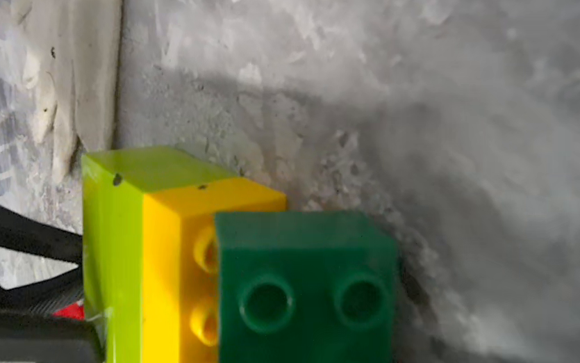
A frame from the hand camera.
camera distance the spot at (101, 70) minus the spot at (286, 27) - 76 millimeters
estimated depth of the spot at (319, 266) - 83 millimeters
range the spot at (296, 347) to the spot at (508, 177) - 43 millimeters
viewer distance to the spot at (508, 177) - 78 millimeters
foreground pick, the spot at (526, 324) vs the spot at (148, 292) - The spot at (526, 324)
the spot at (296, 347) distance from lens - 86 millimeters
